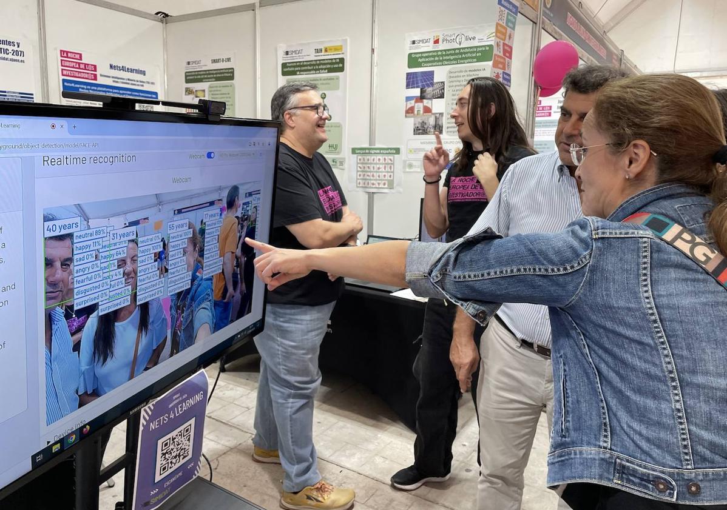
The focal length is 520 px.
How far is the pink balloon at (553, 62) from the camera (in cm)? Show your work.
Edge pixels: (557, 40), (557, 91)
True span ≈ 27.5 cm
Span in the image = 91 - 40 = 51 px
Distance from the camera = focal length * true span / span in the image = 520 * 27.5 / 51 = 280.4 cm
